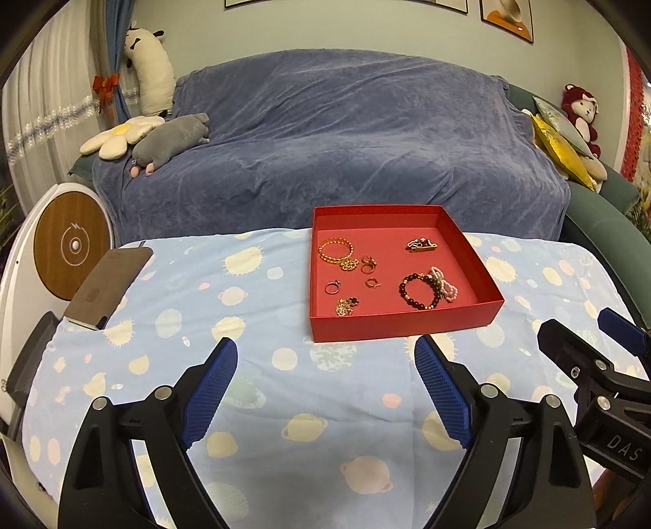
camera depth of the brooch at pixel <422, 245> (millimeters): 405
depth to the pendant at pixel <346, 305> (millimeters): 329
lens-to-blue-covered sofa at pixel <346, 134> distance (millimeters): 971
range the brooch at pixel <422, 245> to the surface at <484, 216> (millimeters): 625
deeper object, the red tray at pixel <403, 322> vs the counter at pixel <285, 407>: red tray
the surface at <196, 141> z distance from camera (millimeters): 1006
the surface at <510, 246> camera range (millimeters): 420
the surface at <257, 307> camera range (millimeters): 330
